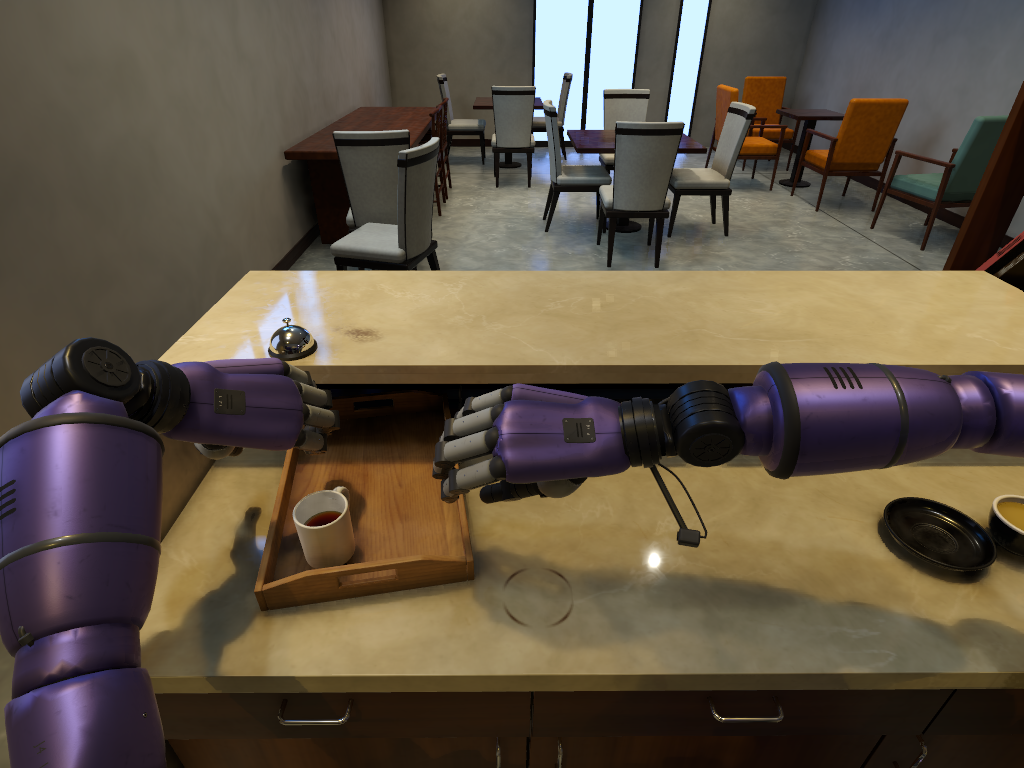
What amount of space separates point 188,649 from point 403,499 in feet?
1.222

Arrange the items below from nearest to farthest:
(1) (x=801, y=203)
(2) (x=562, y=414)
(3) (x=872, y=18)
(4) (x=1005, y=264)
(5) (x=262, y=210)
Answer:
(2) (x=562, y=414)
(4) (x=1005, y=264)
(5) (x=262, y=210)
(1) (x=801, y=203)
(3) (x=872, y=18)

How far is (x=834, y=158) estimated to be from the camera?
17.208ft

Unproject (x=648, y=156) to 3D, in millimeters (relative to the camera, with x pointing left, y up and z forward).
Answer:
(-906, 1510, 3788)

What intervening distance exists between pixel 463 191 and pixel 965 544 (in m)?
5.786

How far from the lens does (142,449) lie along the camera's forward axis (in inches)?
22.84

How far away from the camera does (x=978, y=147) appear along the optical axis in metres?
4.136

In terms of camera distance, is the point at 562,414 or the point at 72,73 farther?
the point at 72,73

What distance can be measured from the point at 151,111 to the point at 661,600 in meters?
2.971

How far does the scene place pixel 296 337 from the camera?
100.2 cm

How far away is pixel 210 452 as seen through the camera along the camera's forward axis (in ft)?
2.535

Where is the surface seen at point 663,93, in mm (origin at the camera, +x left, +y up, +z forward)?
(-2101, 4028, 7913)

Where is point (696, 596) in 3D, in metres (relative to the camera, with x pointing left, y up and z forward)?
(-0.274, -0.315, 0.846)

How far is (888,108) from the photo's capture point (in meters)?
4.961

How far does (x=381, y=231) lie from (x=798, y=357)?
2845 mm

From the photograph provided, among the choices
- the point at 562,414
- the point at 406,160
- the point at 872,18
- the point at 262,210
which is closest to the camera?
the point at 562,414

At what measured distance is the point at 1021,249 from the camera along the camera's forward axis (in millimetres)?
1520

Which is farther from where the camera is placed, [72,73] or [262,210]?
[262,210]

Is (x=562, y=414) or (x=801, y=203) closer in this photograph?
(x=562, y=414)

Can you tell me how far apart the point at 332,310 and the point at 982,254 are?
1.879 metres

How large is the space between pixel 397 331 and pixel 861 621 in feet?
2.914

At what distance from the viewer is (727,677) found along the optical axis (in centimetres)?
75.0

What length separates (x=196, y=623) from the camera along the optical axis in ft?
2.644
